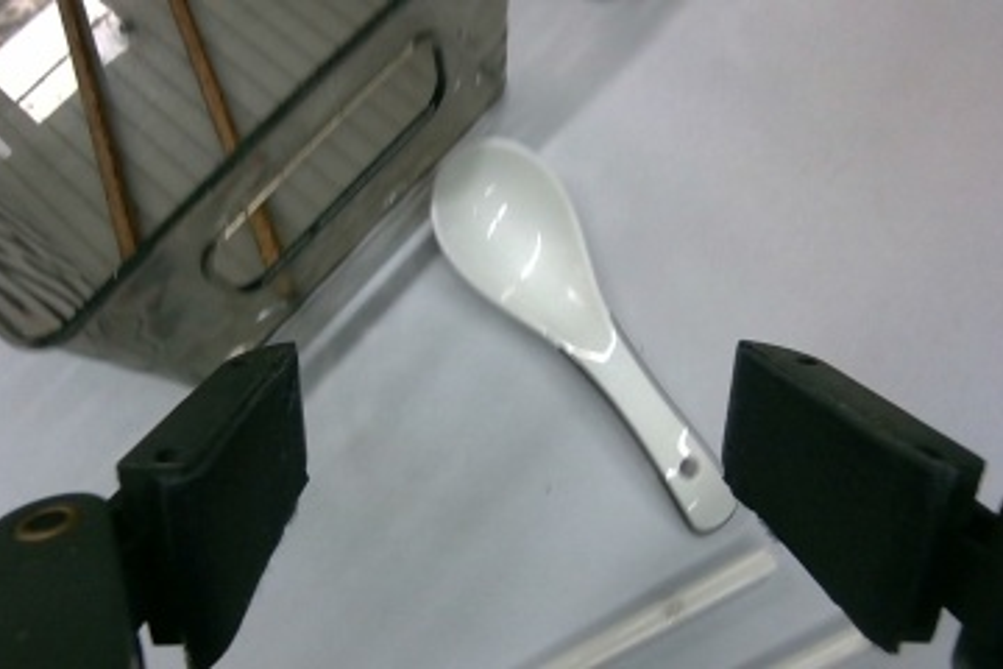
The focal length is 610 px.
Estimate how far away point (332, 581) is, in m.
0.181
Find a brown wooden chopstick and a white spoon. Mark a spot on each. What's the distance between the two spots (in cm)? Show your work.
Brown wooden chopstick: at (79, 48), depth ≈ 22.7 cm
White spoon: at (502, 213), depth ≈ 19.0 cm
Gap across the image ≈ 17.3 cm
Depth gap = 22.7 − 19.0 = 3.7 cm
Distance = √(gap across the image² + depth gap²) = √(17.3² + 3.7²) = 17.7 cm
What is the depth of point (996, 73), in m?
0.207
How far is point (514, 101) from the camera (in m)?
0.215
